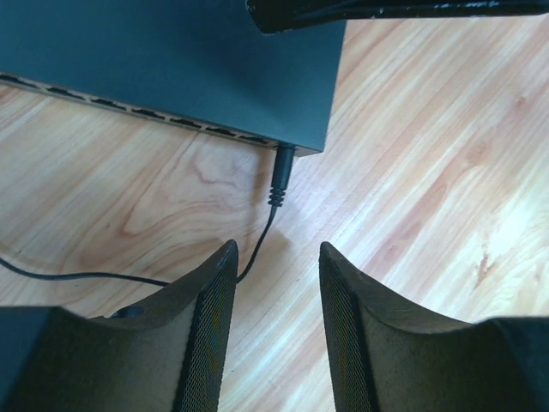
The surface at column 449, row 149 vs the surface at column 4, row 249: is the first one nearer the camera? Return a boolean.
False

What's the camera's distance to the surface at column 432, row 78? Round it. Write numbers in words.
Nineteen centimetres.

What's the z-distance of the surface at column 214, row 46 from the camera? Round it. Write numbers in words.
Thirteen centimetres.

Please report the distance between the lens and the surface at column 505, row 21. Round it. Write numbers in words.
Twenty-one centimetres.

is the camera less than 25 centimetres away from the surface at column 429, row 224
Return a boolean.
True

